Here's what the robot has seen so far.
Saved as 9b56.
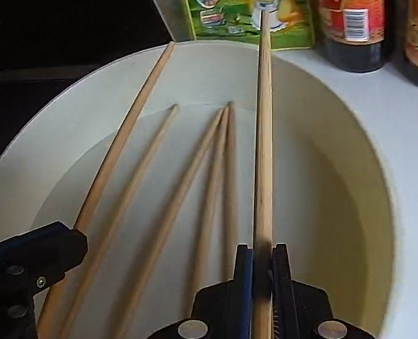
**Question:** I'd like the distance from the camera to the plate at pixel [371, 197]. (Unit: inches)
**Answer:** Estimated at 6.8 inches.

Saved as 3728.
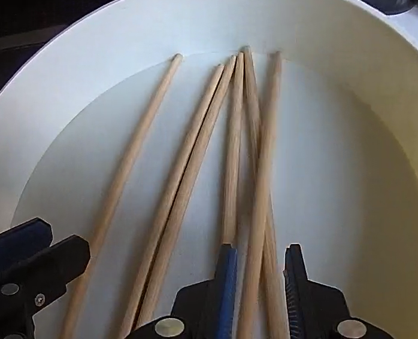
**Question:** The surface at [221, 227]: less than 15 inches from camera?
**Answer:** Yep

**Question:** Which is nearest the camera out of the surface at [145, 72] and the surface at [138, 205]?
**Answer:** That would be the surface at [138, 205].

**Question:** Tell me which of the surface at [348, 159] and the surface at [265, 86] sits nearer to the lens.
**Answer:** The surface at [348, 159] is closer to the camera.

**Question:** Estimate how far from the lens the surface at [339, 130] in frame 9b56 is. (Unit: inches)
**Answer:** The surface at [339, 130] in frame 9b56 sits about 7.7 inches away.

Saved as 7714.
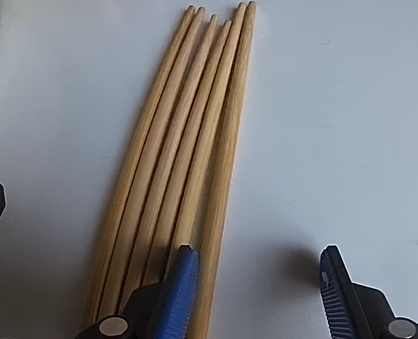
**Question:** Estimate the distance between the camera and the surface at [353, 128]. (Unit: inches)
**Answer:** 5.7 inches.

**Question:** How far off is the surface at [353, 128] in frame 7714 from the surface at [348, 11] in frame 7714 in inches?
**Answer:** That's roughly 3.1 inches.

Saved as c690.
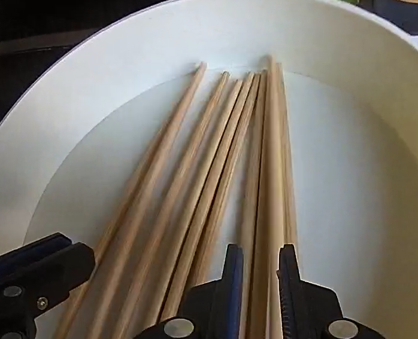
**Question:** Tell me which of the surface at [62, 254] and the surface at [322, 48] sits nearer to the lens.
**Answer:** the surface at [62, 254]

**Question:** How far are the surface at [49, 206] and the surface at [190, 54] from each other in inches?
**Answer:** Around 5.6 inches.

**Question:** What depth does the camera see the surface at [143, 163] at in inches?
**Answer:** Approximately 8.8 inches.

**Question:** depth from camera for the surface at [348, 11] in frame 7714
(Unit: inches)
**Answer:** About 7.0 inches from the camera.

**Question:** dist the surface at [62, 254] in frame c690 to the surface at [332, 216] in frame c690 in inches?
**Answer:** Just about 4.9 inches.

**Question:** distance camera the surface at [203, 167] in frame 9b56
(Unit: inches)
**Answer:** 10.1 inches, roughly.

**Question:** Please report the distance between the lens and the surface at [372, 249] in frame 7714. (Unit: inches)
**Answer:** I'd estimate 4.8 inches.

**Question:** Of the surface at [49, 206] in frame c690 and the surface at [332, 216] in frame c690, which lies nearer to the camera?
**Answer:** The surface at [332, 216] in frame c690 is closer.

